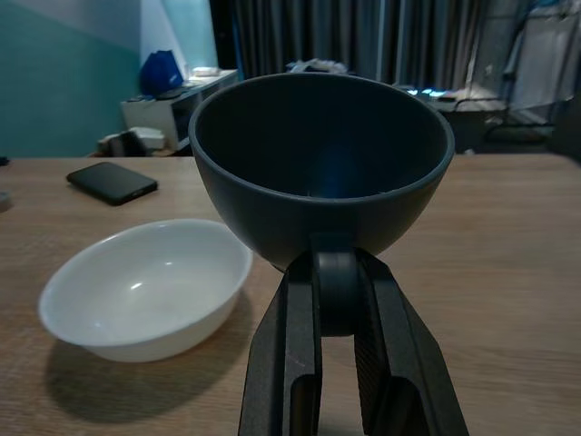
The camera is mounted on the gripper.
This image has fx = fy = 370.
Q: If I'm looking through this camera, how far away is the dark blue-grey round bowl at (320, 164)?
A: That's 174 mm.
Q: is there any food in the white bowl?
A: no, it's empty
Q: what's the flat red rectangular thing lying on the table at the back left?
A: it's black, not red, and looks like a phone
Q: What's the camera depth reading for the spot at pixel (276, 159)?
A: 168 mm, roughly.
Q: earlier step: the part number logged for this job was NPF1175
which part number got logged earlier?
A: the part number logged earlier was NPF1175.
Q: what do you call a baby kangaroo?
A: a joey
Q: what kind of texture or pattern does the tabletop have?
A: a wood grain look
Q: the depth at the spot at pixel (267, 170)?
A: Depth: 169 mm.
